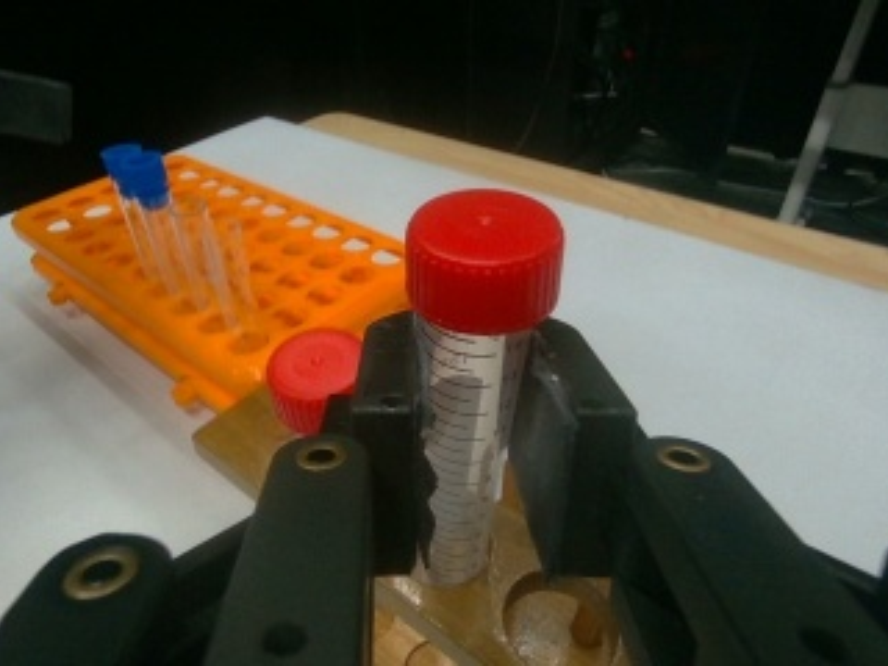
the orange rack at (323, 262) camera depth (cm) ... 31.7
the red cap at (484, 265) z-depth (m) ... 0.064
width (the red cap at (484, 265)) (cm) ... 1.7
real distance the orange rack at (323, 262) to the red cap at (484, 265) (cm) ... 26.1
